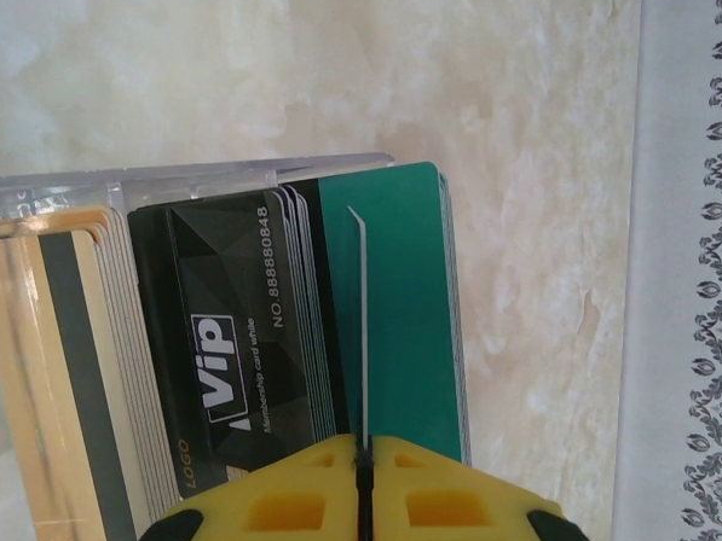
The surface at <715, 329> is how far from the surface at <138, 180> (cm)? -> The distance is about 40.1 cm.
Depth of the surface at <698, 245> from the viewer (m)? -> It's 0.362 m away.
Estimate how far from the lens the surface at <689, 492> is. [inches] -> That's 14.3 in.
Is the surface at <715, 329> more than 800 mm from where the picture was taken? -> no
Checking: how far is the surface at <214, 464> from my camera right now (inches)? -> Around 4.9 in.
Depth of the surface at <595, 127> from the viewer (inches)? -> 12.7 in or so.
